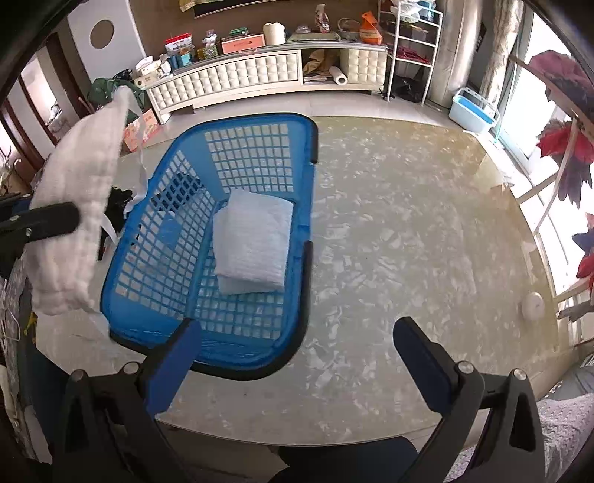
| distance camera to the folded white towel at x=254, y=245 (cm) | 23 |
| distance camera to the marble table at x=389, y=223 (cm) | 30 |
| distance camera to pixel x=206, y=326 (cm) | 24 |
| distance camera to pixel x=488, y=279 (cm) | 25 |
| distance camera to pixel x=362, y=272 (cm) | 26 |
| distance camera to pixel x=353, y=218 (cm) | 30 |
| estimated 3D distance, the folded white towel at x=254, y=245 to the marble table at x=389, y=223 (cm) | 19 |
